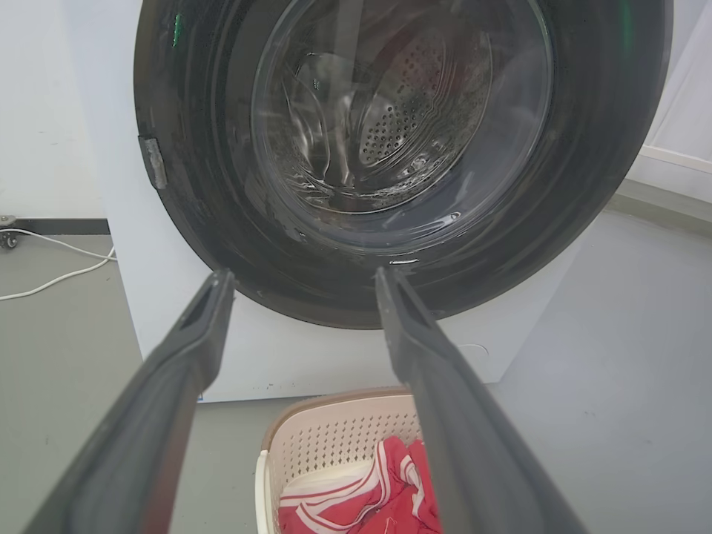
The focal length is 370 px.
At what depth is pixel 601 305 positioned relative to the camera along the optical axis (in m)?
1.018

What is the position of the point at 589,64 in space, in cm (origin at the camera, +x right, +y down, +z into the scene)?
(22.2, -19.3, 35.8)

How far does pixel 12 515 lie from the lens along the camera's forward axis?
432mm

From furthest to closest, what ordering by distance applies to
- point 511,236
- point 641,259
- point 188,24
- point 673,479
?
point 641,259, point 673,479, point 511,236, point 188,24

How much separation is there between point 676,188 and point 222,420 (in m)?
1.982

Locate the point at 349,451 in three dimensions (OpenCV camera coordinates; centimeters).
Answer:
(-1.1, 27.7, 55.5)

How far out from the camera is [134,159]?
12.98 inches

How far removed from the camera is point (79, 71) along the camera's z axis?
0.278m

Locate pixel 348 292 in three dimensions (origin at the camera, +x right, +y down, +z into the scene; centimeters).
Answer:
(-1.0, 3.2, 46.1)

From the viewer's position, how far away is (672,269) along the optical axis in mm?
1219

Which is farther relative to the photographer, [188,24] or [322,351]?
[322,351]

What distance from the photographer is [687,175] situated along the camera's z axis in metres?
1.599

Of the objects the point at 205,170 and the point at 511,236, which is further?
the point at 511,236

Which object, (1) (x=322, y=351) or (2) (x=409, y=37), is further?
(1) (x=322, y=351)

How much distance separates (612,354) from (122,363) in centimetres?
104.0

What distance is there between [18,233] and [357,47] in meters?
1.130

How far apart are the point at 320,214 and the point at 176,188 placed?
169 millimetres

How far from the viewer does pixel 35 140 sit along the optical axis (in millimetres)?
805

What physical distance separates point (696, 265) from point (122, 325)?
5.564 ft

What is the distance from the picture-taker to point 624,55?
0.350 metres

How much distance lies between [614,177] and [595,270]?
0.866 meters

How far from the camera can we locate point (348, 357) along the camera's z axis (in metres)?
0.586

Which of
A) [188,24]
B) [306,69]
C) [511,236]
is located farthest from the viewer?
[511,236]
